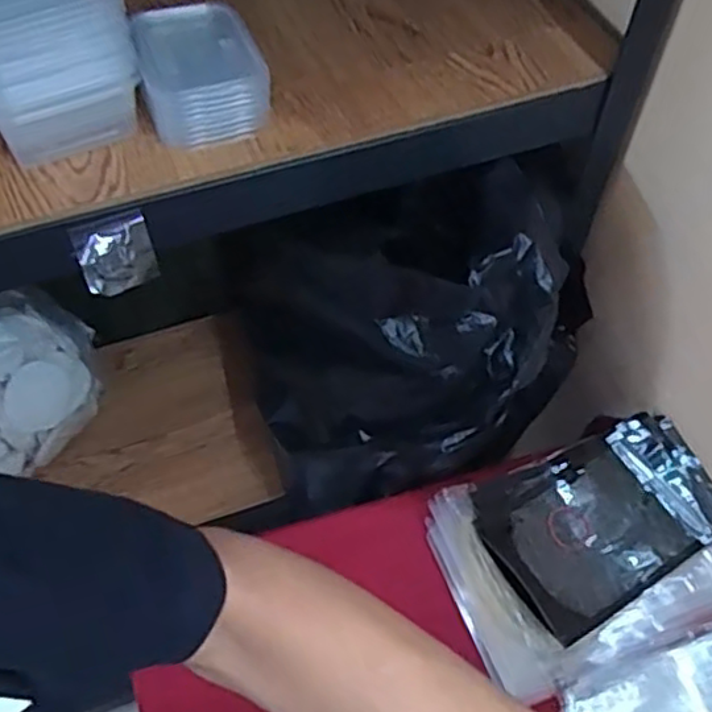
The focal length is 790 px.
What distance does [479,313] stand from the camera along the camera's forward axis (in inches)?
23.09

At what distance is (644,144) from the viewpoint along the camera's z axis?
66.4 cm

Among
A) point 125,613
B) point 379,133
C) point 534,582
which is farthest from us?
point 534,582

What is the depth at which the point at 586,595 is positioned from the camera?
64.8 centimetres

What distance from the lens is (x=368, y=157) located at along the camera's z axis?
0.571 meters

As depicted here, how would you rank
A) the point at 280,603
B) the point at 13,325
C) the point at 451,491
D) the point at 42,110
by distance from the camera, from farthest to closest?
the point at 13,325
the point at 451,491
the point at 42,110
the point at 280,603

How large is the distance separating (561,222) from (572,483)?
0.229 metres

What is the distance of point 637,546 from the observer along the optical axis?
674mm

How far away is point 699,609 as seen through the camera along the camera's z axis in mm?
658

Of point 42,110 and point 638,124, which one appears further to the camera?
point 638,124

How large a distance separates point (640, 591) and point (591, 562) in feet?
0.141

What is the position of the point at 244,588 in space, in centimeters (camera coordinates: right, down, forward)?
(-5.4, 11.2, 38.0)

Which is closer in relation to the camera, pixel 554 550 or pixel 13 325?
pixel 554 550

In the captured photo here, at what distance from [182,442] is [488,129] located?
0.591 meters

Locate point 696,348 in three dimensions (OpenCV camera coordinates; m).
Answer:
(0.302, -0.007, 0.705)

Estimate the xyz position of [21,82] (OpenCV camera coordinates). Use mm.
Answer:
(-212, -173, 489)

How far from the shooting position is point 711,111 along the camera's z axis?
2.056 feet

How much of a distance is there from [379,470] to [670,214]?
339 millimetres

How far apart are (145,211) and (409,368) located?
9.92 inches

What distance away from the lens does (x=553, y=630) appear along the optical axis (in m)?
0.624

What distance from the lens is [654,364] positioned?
736 millimetres

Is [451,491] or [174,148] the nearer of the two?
[174,148]

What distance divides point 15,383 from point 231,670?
1.794ft
